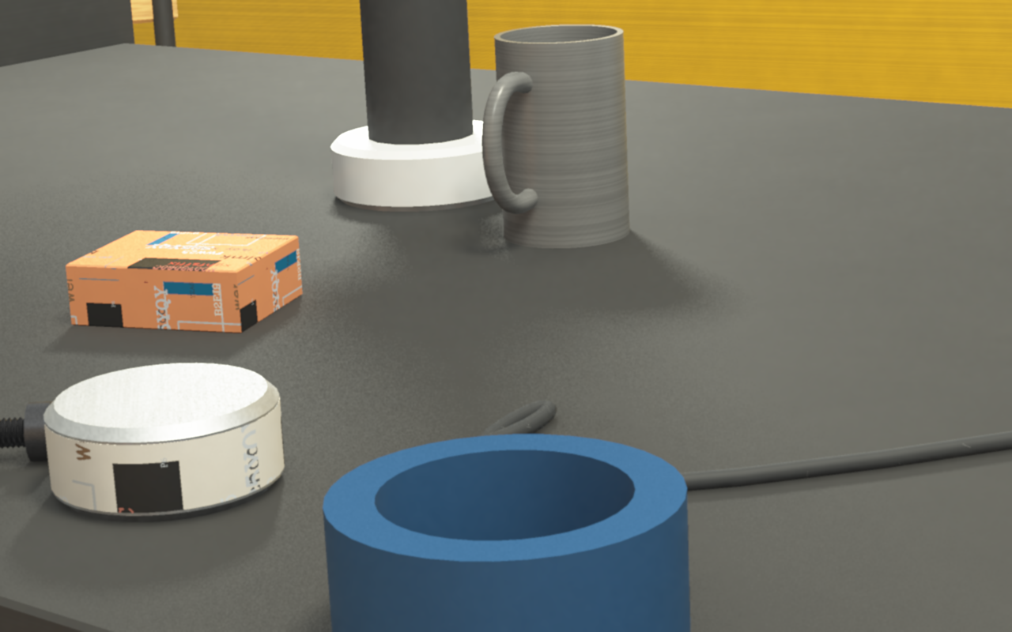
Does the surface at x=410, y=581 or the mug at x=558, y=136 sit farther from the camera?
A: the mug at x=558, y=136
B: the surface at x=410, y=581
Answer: A: the mug at x=558, y=136
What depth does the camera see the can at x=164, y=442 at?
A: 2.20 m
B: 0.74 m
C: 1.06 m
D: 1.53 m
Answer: B: 0.74 m
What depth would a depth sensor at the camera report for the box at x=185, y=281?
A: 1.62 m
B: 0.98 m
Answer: B: 0.98 m
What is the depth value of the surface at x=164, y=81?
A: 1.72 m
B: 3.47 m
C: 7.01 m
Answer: A: 1.72 m
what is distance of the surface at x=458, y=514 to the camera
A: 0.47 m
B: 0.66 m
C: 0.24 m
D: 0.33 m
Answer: B: 0.66 m
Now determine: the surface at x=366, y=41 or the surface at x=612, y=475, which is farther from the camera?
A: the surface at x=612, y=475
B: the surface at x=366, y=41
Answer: B: the surface at x=366, y=41
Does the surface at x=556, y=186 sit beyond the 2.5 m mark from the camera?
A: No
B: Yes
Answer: A: No
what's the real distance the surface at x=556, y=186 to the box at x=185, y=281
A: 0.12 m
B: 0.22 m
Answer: B: 0.22 m
